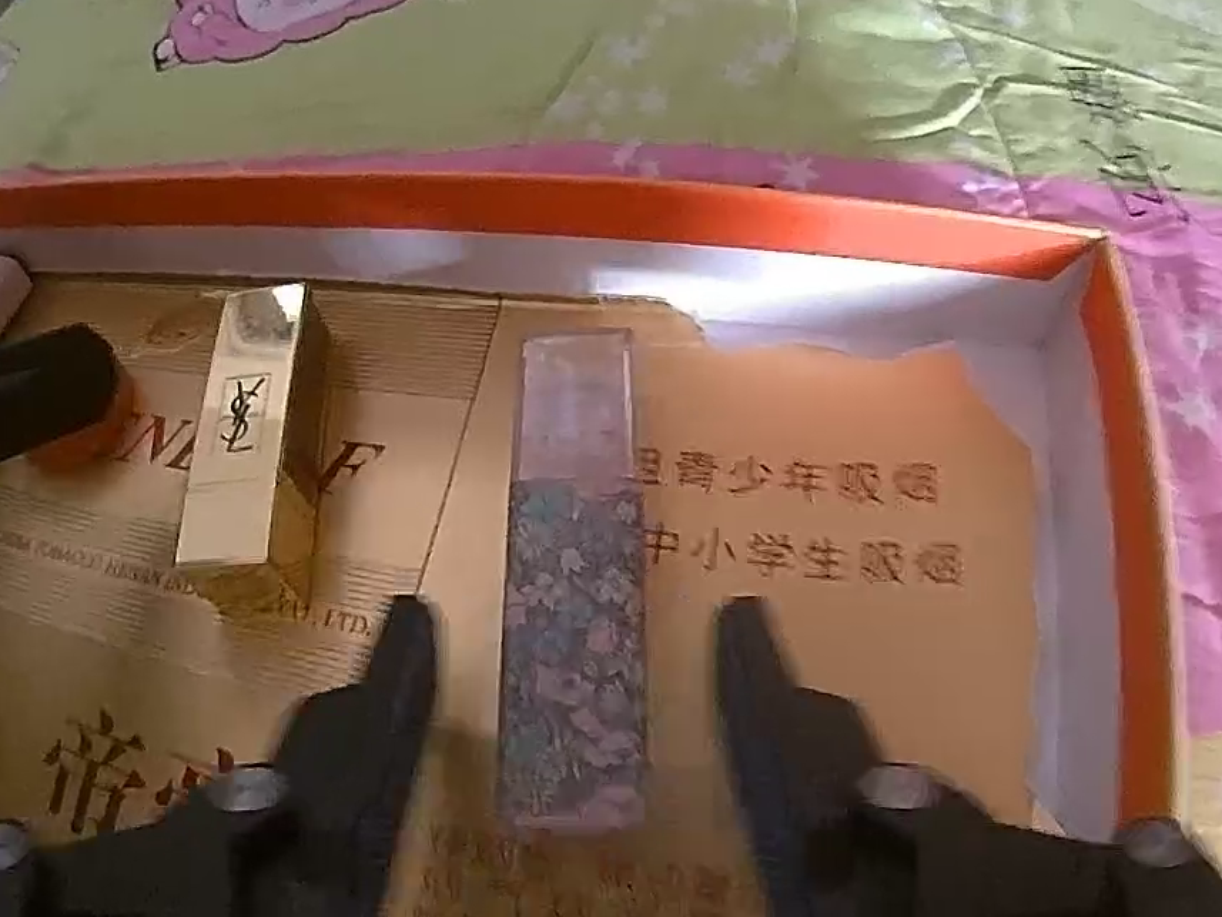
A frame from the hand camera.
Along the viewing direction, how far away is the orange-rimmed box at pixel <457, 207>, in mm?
157 mm
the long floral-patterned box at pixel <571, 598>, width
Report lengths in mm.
20 mm
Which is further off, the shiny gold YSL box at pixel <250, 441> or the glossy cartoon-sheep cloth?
The glossy cartoon-sheep cloth
